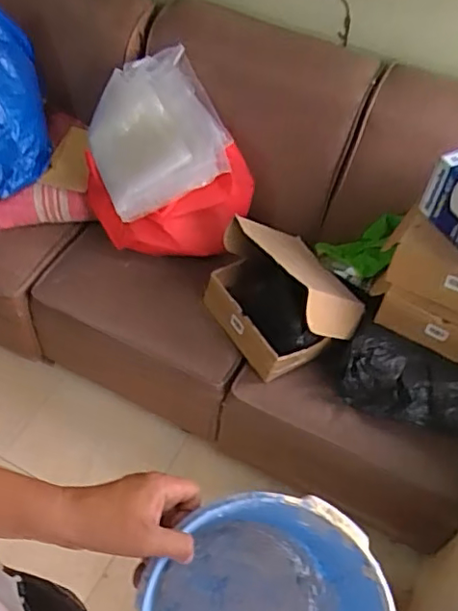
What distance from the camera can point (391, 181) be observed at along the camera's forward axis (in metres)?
1.549

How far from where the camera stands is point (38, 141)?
1593 mm

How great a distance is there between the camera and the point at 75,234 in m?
1.558

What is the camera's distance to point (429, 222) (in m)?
1.188

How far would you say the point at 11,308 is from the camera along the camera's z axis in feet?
4.797

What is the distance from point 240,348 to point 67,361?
58.6 cm

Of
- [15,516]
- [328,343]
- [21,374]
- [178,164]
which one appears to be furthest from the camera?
[21,374]

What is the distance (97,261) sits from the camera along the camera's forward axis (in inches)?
58.31

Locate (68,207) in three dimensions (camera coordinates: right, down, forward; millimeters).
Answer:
(-440, -264, 1573)

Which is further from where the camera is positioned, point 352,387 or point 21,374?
point 21,374

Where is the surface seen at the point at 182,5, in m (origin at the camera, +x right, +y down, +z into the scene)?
(-0.132, -0.791, 1.636)

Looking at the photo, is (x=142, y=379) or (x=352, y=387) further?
(x=142, y=379)

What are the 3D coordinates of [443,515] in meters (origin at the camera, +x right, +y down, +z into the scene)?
(0.458, 0.452, 1.224)

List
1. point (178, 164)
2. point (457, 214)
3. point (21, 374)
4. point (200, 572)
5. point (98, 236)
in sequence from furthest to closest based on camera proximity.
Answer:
point (21, 374), point (98, 236), point (178, 164), point (457, 214), point (200, 572)

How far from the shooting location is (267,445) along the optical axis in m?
1.382

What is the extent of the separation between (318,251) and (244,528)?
91.5 cm

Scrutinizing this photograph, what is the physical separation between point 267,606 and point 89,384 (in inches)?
45.83

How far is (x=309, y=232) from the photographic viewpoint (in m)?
1.736

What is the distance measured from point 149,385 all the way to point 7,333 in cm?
53.5

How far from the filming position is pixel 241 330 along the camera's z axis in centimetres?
128.2

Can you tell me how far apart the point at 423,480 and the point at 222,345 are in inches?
20.37

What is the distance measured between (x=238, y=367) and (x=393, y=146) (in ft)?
2.137

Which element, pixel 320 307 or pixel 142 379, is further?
pixel 142 379
